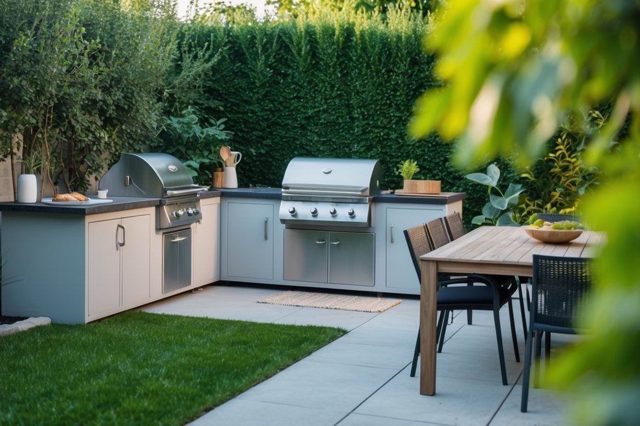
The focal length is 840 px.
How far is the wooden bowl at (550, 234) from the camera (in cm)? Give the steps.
Edge pixels: (525, 230), (582, 232)
True span ≈ 35.6 cm
Span in pixels = √((582 − 525)² + (232 − 230)²) = 57 px
Depth = focal length × true span ÷ span in pixels = 840 × 35.6 ÷ 57 = 524.6 cm
